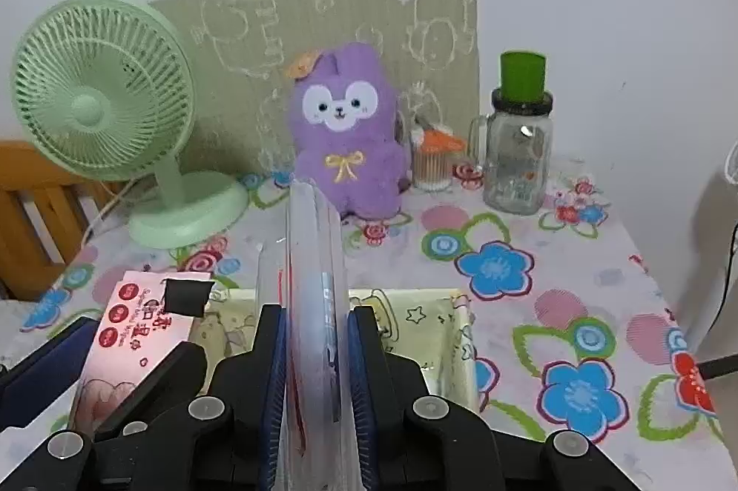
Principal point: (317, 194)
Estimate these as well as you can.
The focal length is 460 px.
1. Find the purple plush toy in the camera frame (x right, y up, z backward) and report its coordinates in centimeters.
(3.6, 12.4, -53.1)
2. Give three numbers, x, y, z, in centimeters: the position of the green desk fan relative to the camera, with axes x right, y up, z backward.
(-20.9, 11.3, -40.6)
